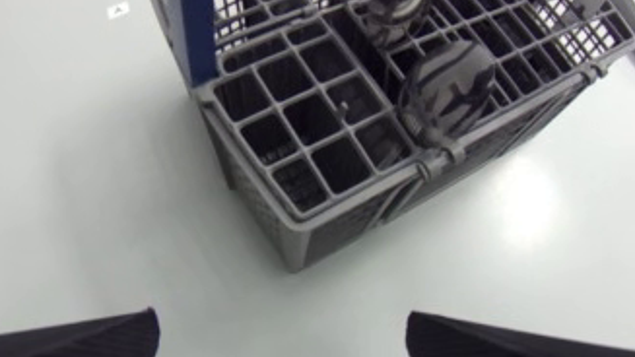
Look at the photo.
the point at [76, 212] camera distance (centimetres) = 25.2
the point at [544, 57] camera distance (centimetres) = 17.3
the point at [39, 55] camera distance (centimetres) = 29.3
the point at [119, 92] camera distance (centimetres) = 28.5
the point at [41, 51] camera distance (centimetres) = 29.5
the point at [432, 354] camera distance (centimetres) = 9.5
